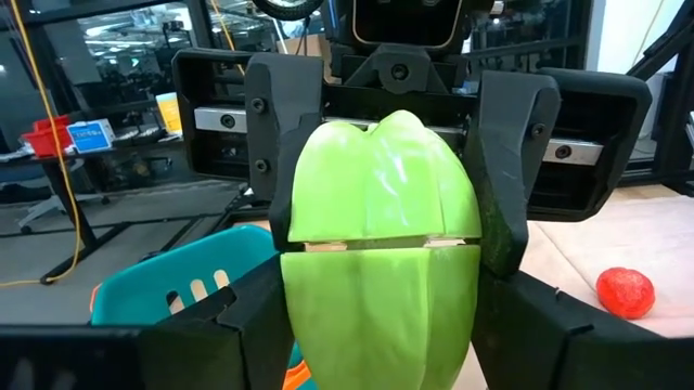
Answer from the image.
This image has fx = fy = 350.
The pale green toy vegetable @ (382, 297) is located three centimetres from the end effector's fingertips.
